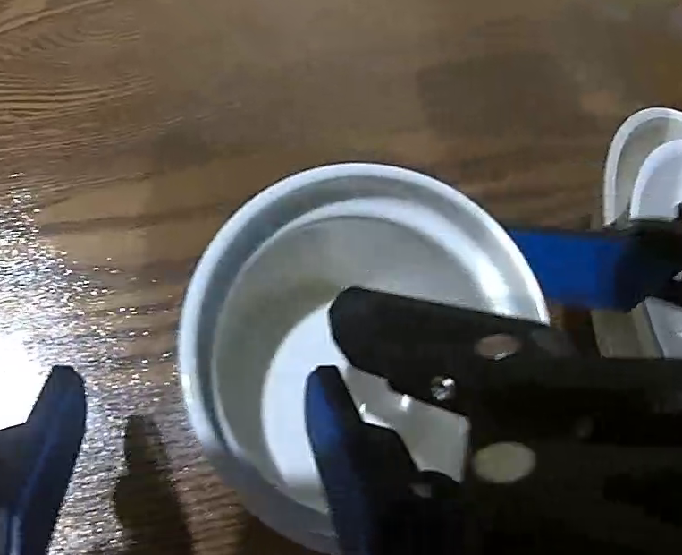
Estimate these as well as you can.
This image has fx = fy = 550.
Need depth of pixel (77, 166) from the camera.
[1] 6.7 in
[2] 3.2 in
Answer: 1
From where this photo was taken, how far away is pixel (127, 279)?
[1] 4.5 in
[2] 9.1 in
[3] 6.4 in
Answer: 3
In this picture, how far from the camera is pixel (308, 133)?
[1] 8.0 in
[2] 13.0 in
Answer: 1
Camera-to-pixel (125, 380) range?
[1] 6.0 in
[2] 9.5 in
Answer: 1
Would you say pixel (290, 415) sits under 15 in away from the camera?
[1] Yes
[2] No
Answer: 1
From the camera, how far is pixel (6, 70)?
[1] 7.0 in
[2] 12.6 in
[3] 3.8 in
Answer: 1
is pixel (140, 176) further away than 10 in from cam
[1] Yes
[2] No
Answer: 2
